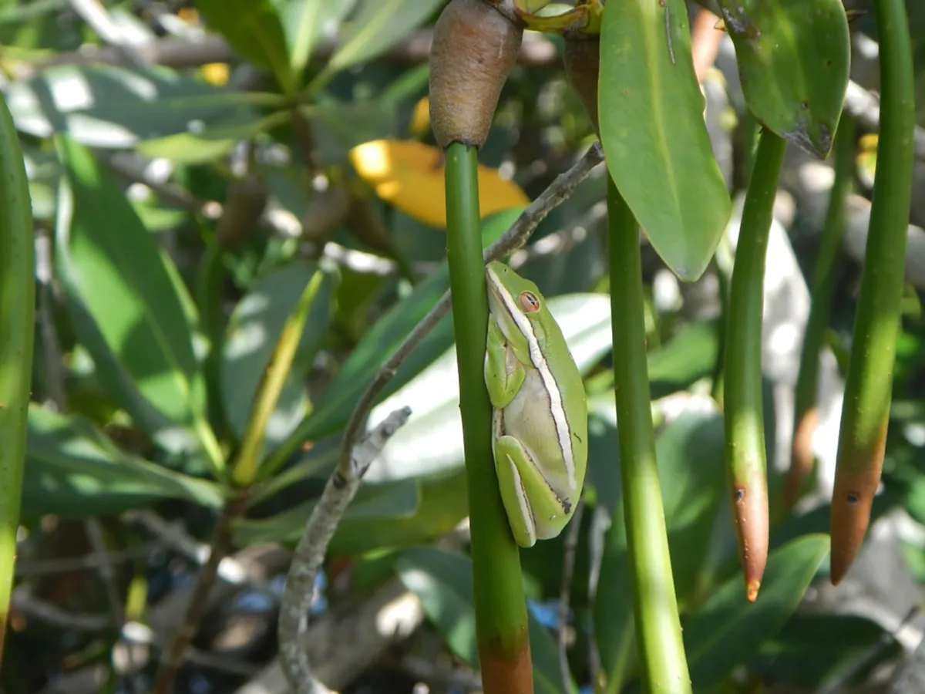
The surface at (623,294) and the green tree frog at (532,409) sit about thirty millimetres from each other.
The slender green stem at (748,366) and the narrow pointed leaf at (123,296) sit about two hundred thirty-seven millimetres from each other.
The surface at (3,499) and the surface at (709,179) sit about one hundred fifteen millimetres from each other.
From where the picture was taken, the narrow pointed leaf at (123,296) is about four hundred twenty-three millimetres away.
